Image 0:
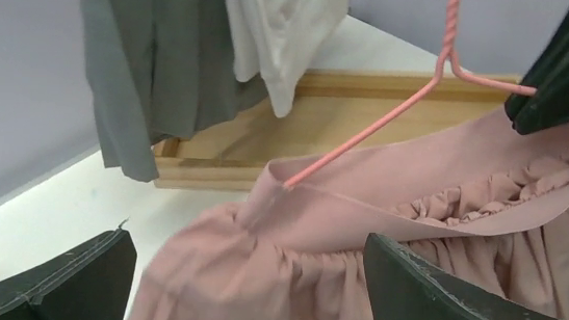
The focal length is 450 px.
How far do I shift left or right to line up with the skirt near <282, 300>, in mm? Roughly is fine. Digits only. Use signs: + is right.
16
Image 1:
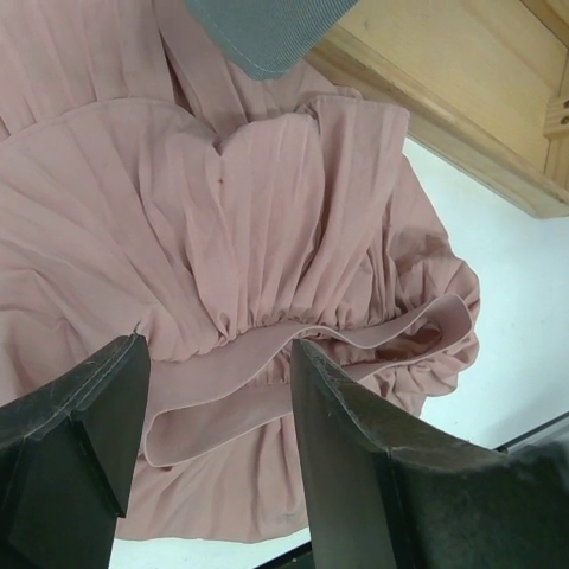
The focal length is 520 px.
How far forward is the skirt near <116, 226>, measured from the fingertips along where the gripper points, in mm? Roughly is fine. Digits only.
153
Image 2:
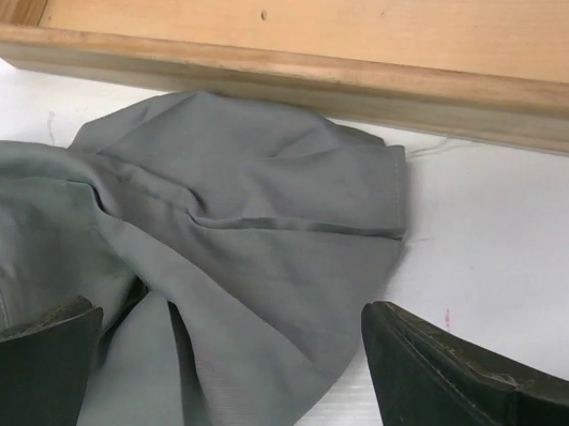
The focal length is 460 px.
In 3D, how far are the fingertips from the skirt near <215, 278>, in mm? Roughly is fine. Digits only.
134
